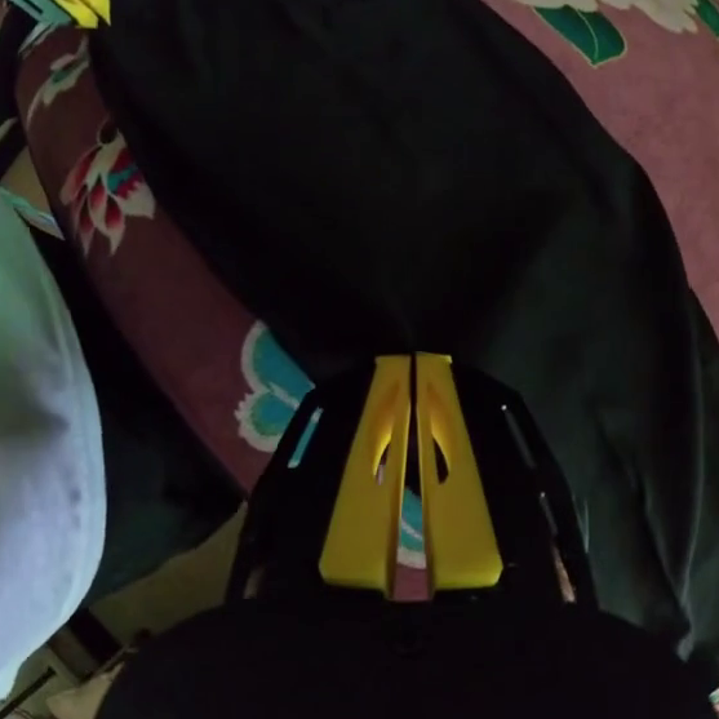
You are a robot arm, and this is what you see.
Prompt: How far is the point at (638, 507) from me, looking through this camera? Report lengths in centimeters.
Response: 24.5 cm

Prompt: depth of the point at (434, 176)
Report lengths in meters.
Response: 0.258 m

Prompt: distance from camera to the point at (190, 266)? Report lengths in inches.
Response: 11.5 in

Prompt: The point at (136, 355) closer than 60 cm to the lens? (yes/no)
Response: Yes

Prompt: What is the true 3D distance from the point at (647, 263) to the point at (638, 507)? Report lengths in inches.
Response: 8.5 in

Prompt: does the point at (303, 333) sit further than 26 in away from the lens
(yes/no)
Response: No

